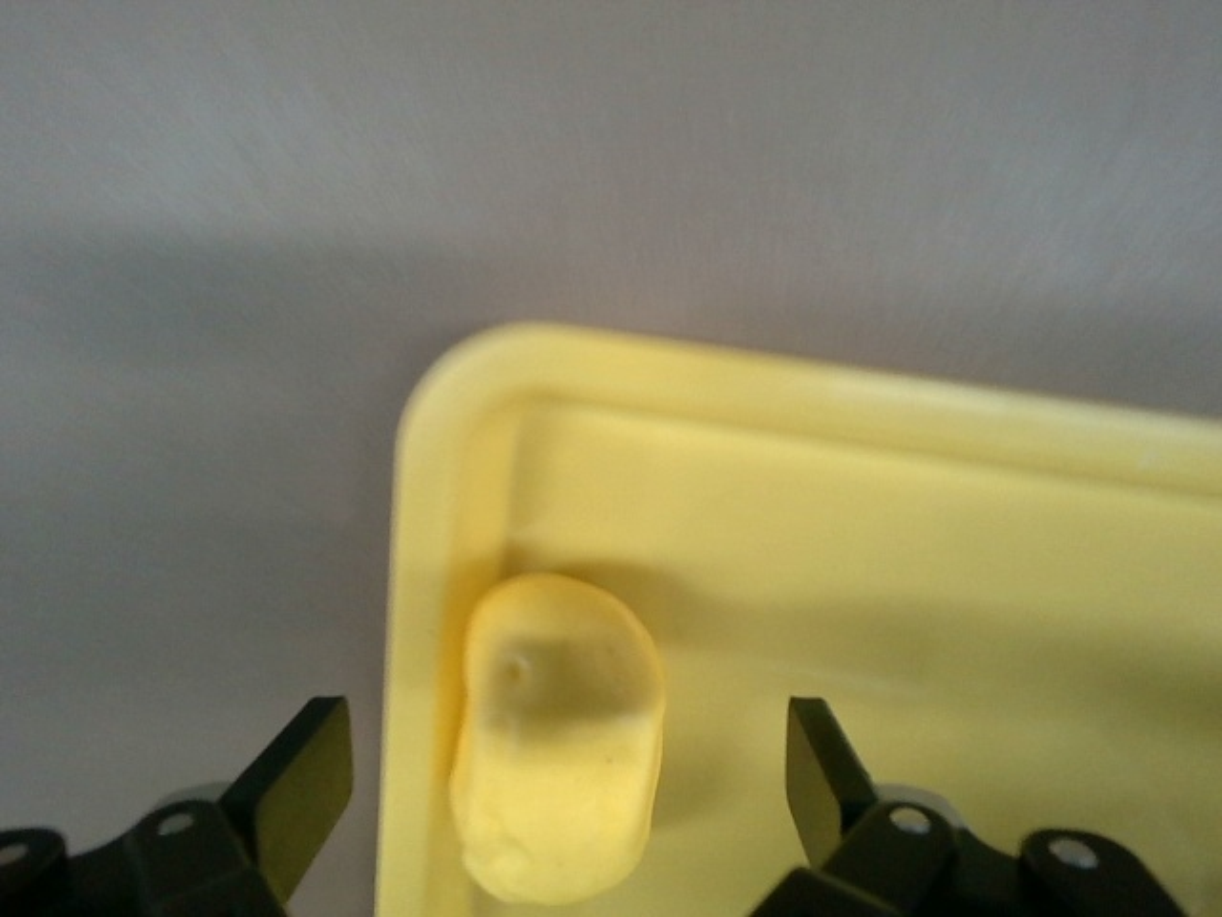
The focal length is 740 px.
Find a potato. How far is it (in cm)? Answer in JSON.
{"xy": [558, 742], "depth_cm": 19.6}
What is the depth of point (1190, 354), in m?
0.191
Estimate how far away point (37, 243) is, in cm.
20.9
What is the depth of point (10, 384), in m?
0.222
